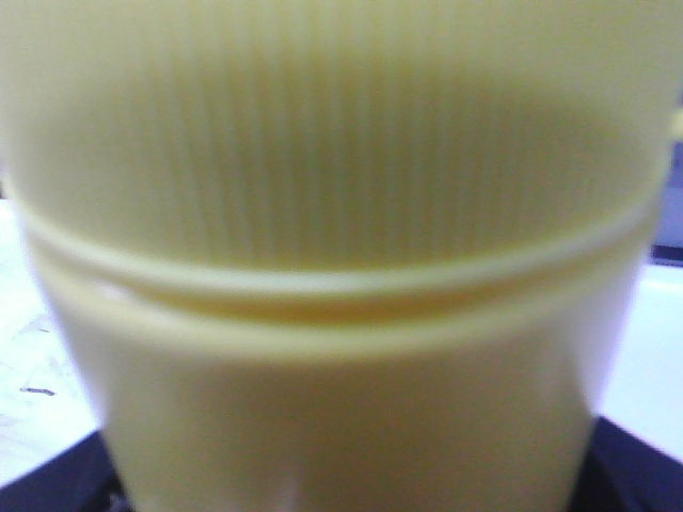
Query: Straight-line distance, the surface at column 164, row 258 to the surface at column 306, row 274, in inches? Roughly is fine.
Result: Close to 2 in.
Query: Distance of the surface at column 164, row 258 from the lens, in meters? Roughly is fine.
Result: The surface at column 164, row 258 sits about 0.17 m away.
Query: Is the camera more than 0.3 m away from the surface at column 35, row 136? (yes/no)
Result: no
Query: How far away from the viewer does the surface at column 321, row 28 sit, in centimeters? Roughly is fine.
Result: The depth is 13 cm.
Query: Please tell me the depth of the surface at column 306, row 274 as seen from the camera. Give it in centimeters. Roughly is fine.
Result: Roughly 16 cm from the viewpoint.
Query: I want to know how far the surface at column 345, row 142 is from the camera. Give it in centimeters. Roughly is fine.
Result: 14 cm.
